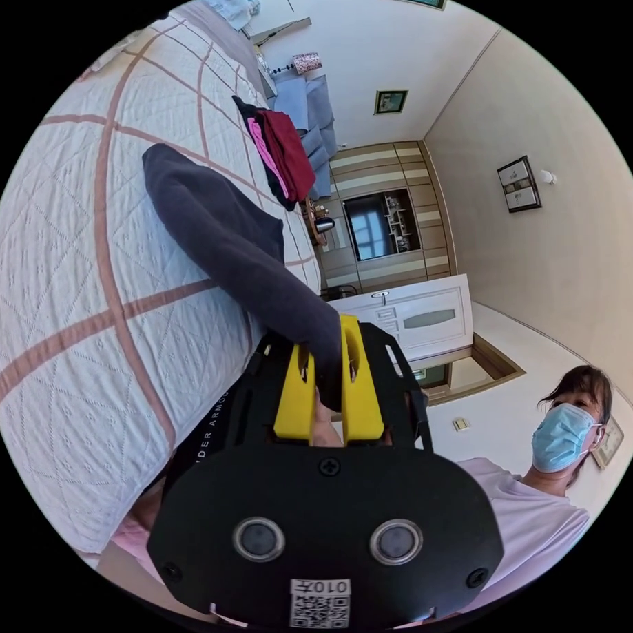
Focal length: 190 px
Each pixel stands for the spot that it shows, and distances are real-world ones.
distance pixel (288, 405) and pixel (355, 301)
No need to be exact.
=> approximately 7 feet
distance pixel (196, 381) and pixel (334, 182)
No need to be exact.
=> approximately 13 feet
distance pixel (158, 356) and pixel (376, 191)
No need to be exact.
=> approximately 13 feet
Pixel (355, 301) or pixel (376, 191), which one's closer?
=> pixel (355, 301)
